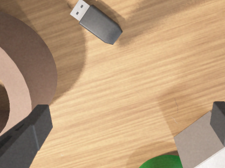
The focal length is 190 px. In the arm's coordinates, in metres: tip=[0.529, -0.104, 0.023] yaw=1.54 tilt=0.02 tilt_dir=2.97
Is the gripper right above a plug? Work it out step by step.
Plug: at (96, 22)
Where the gripper would land: (130, 73)
Offset right in the picture ~ -0.024 m
Offset up in the picture ~ 0.045 m
Picture right, in the arm's axes = (cos(yaw), sin(yaw)) = (cos(1.54), sin(1.54)) = (0.031, 1.000)
Picture up, in the arm's axes = (-sin(yaw), cos(yaw)) = (-1.000, 0.031)
Move = offset right * picture right + offset up * picture up = -0.024 * (0.031, 1.000) + 0.045 * (-1.000, 0.031) = (-0.046, -0.023) m
New position = tip + move = (0.529, -0.104) + (-0.046, -0.023) = (0.483, -0.127) m
Length of the move = sqrt((-0.046)**2 + (-0.023)**2) = 0.051 m
Lined up (within 0.02 m)? 0.051 >= 0.02, so no
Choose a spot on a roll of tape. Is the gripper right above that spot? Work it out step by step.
Roll of tape: at (14, 68)
Where the gripper would land: (130, 73)
Offset right in the picture ~ -0.069 m
Offset up in the picture ~ 0.023 m
Picture right, in the arm's axes = (cos(yaw), sin(yaw)) = (cos(1.54), sin(1.54)) = (0.031, 1.000)
Picture up, in the arm's axes = (-sin(yaw), cos(yaw)) = (-1.000, 0.031)
Move = offset right * picture right + offset up * picture up = -0.069 * (0.031, 1.000) + 0.023 * (-1.000, 0.031) = (-0.025, -0.068) m
New position = tip + move = (0.529, -0.104) + (-0.025, -0.068) = (0.504, -0.172) m
Length of the move = sqrt((-0.025)**2 + (-0.068)**2) = 0.072 m
Lined up (within 0.02 m)? 0.072 >= 0.02, so no
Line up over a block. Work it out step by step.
Block: at (202, 147)
Where the gripper would land: (130, 73)
Offset right in the picture ~ 0.058 m
Offset up in the picture ~ -0.053 m
Picture right, in the arm's axes = (cos(yaw), sin(yaw)) = (cos(1.54), sin(1.54)) = (0.031, 1.000)
Picture up, in the arm's axes = (-sin(yaw), cos(yaw)) = (-1.000, 0.031)
Move = offset right * picture right + offset up * picture up = 0.058 * (0.031, 1.000) + (-0.053) * (-1.000, 0.031) = (0.055, 0.056) m
New position = tip + move = (0.529, -0.104) + (0.055, 0.056) = (0.584, -0.048) m
Length of the move = sqrt(0.055**2 + 0.056**2) = 0.078 m
Already lined up (within 0.02 m)? 0.078 >= 0.02, so no
